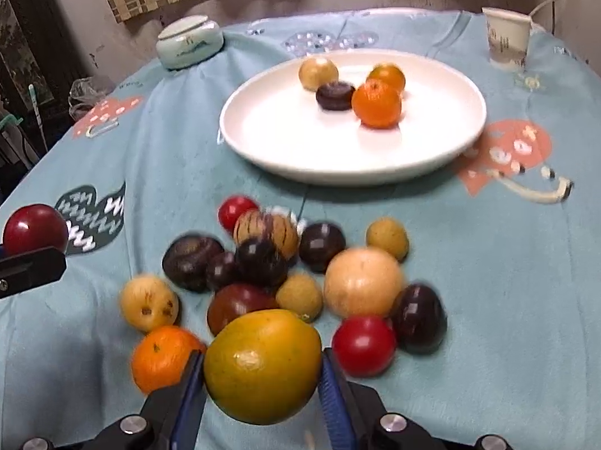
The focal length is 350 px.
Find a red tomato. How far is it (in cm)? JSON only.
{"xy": [364, 344], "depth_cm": 15.6}
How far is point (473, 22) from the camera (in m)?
0.425
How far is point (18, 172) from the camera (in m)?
2.063
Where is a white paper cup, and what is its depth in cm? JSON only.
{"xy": [508, 27], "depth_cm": 27.0}
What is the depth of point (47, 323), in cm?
25.8
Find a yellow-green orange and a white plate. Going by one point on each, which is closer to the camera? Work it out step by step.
Yellow-green orange: pixel (264, 361), depth ≈ 10.0 cm
White plate: pixel (274, 124), depth ≈ 33.4 cm
Compare the depths: 10.0 < 33.4
Closer: yellow-green orange
